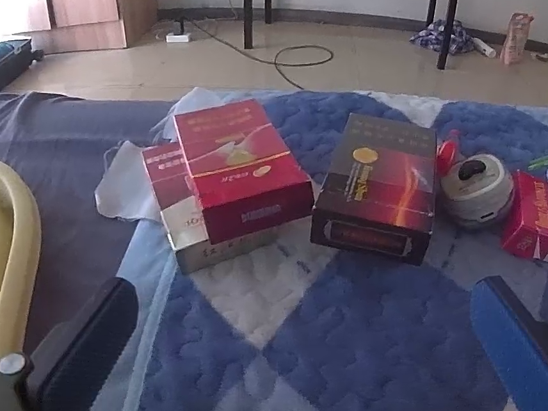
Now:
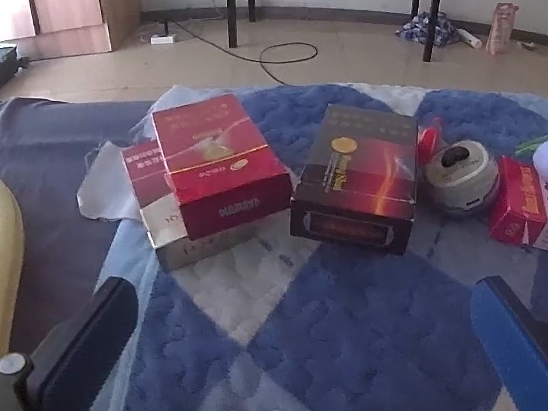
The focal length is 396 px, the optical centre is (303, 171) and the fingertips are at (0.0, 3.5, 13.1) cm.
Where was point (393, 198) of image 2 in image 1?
[412, 209]
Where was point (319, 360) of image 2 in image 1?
[334, 366]
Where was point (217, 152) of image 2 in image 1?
[240, 157]
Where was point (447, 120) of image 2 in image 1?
[463, 132]
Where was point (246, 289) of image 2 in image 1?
[263, 293]
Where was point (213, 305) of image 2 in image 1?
[231, 309]
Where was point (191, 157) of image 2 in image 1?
[214, 161]
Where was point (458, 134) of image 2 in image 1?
[474, 147]
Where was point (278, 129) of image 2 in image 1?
[298, 135]
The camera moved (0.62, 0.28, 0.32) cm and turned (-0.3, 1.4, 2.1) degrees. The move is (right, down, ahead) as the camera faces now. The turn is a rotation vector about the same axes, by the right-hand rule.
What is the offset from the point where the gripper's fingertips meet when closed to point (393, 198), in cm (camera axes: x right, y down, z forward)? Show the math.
In image 1: (412, 209)
Lens distortion: too large to triangulate
Estimated depth ~ 17.5 cm
Right of the camera = (x - centre x) * depth / focal length = (393 - 303) * 17.5 / 396 = 4.0 cm
Down from the camera = (y - centre y) * depth / focal length = (198 - 171) * 17.5 / 396 = 1.2 cm
Offset = (right, down, depth) - fingertips = (4.0, 1.2, 17.5) - (0.0, 3.5, 13.1) = (4.0, -2.3, 4.4) cm
If I closed now, would that point be between the fingertips? no
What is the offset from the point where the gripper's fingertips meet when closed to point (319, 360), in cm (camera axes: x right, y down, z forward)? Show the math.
In image 1: (334, 366)
Lens distortion: too large to triangulate
Estimated depth ~ 16.7 cm
Right of the camera ~ 0.7 cm
Down from the camera ~ 8.7 cm
Offset = (right, down, depth) - fingertips = (0.7, 8.7, 16.7) - (0.0, 3.5, 13.1) = (0.7, 5.2, 3.6) cm
If I closed now, would that point be between the fingertips? no
